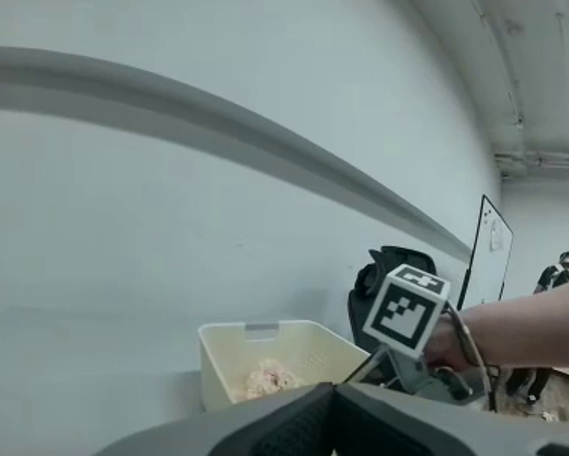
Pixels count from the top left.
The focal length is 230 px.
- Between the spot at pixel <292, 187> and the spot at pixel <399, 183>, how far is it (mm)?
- 683 millimeters.
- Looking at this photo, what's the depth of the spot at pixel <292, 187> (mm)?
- 1092 millimeters.
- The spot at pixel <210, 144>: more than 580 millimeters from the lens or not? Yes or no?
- Yes.
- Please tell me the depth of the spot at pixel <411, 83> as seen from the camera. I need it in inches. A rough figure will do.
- 53 inches.
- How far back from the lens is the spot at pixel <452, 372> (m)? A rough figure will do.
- 0.16 meters.
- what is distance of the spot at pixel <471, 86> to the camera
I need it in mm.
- 1871 millimeters.
